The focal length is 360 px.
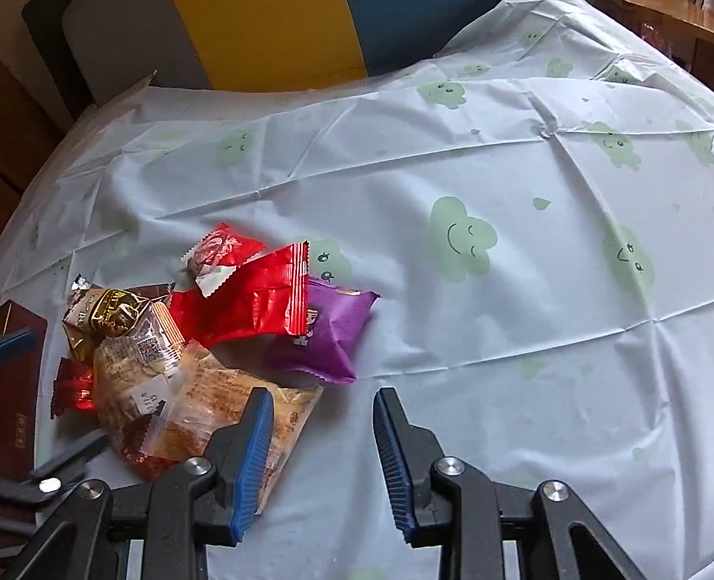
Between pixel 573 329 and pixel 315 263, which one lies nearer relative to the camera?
pixel 573 329

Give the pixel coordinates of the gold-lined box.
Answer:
(10, 379)

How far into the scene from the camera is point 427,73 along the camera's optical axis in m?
0.54

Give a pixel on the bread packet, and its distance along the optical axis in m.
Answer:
[213, 408], 0.175 m

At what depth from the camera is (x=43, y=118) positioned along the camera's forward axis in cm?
92.4

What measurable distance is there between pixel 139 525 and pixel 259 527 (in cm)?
13.1

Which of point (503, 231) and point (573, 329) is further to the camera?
point (503, 231)

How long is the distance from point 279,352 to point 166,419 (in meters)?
0.08

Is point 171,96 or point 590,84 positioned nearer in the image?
point 590,84

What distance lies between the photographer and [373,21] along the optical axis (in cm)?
63.9

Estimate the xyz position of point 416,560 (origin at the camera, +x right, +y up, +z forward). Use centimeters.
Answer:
(3.3, -13.2, 14.0)

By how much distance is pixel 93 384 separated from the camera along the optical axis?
0.20 meters

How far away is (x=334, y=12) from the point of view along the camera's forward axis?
0.62 metres

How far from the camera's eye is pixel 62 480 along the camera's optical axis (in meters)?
0.11

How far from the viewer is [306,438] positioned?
0.18m

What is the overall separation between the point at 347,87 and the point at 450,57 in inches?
8.83

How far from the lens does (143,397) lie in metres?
0.18

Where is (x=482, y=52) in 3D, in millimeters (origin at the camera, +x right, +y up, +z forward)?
(248, 448, 546)

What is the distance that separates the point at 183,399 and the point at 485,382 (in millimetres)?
165
